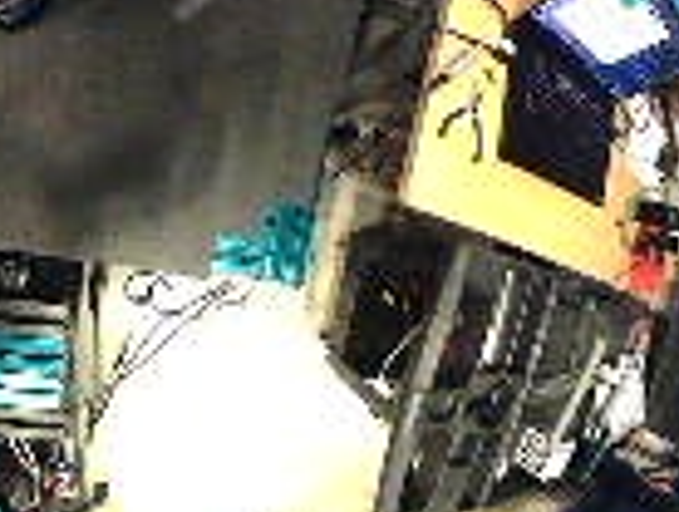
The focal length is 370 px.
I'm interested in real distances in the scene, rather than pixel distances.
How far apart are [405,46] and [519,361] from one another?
1048 mm

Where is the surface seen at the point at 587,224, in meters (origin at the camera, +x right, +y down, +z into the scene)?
(0.589, -0.088, 0.801)

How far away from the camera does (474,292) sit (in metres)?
0.540

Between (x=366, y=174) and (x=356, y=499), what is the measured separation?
1.887m

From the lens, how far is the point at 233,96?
0.376 meters

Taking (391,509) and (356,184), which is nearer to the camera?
(391,509)

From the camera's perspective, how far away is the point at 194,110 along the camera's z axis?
0.360 m

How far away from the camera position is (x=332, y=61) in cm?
42.3

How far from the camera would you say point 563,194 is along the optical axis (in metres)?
0.738

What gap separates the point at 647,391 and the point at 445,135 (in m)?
1.458

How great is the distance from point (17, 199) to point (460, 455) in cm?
72.3

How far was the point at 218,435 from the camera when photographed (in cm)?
154.8

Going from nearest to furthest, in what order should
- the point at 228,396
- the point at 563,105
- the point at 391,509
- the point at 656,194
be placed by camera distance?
the point at 391,509, the point at 563,105, the point at 656,194, the point at 228,396

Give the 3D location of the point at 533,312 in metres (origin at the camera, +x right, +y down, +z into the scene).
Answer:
(0.331, 0.091, 0.593)

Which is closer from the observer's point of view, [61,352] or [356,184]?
[61,352]

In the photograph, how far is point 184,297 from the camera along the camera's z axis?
1312 millimetres

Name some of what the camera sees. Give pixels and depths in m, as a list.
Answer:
- orange desk [455,160]: 0.575 m
- dark table [184,46]: 0.347 m

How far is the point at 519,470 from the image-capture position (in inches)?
30.45
